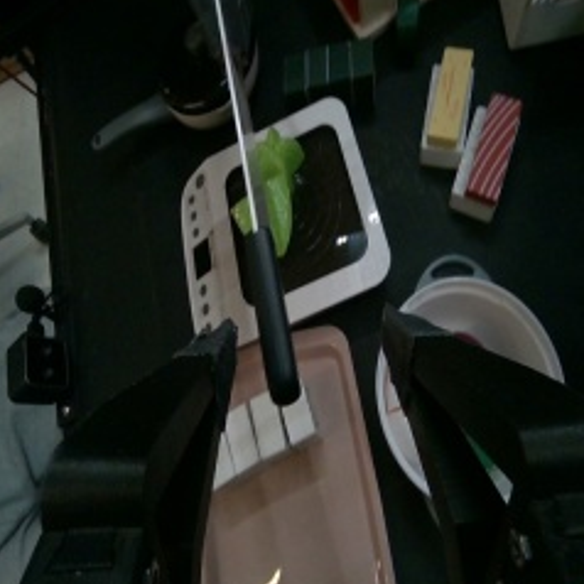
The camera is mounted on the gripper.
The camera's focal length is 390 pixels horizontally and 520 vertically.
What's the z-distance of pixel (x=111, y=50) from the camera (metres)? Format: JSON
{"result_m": 0.508}
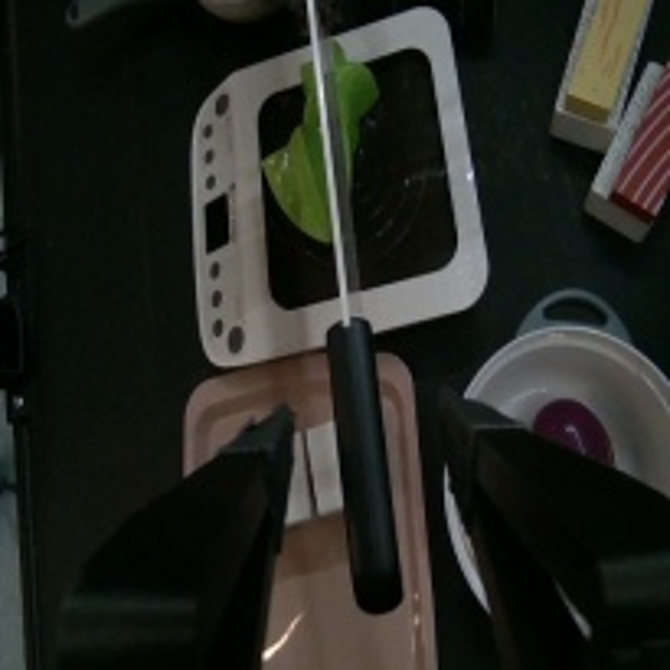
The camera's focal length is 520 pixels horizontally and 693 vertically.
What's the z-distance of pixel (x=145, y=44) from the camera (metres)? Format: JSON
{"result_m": 0.401}
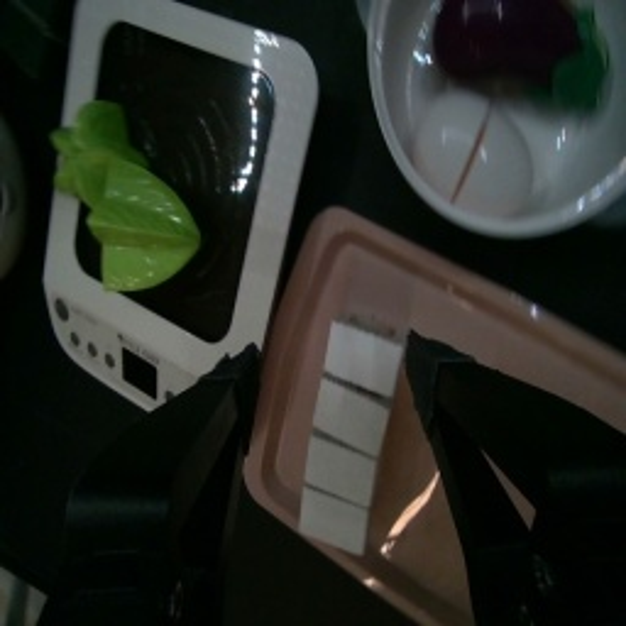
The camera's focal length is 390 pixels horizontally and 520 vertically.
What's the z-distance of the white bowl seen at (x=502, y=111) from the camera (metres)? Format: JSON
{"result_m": 0.184}
